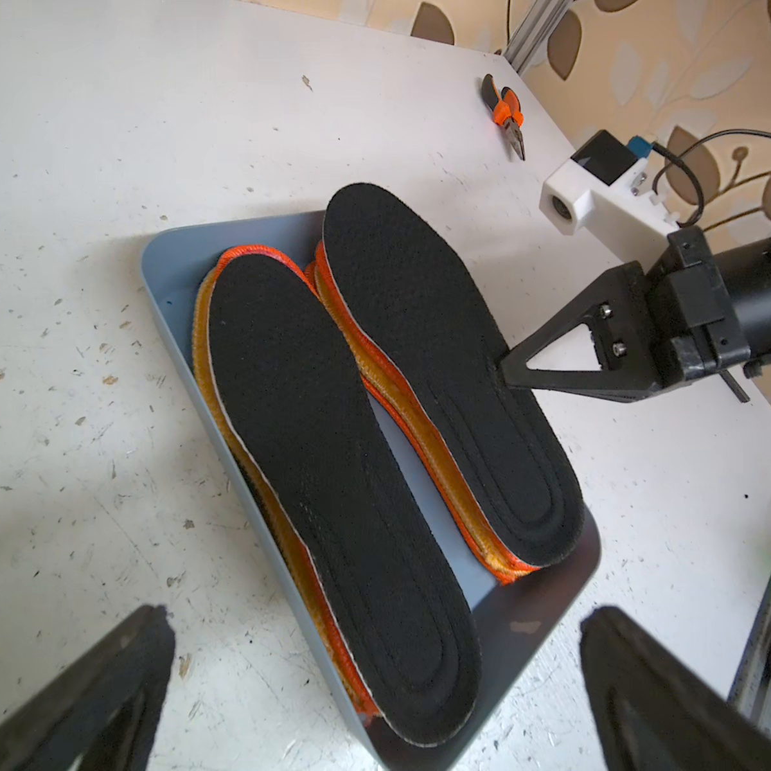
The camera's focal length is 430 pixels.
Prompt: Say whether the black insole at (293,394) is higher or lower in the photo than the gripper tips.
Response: Higher.

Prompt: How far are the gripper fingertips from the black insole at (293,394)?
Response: 13.7 cm.

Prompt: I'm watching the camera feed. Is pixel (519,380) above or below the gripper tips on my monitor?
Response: Above.

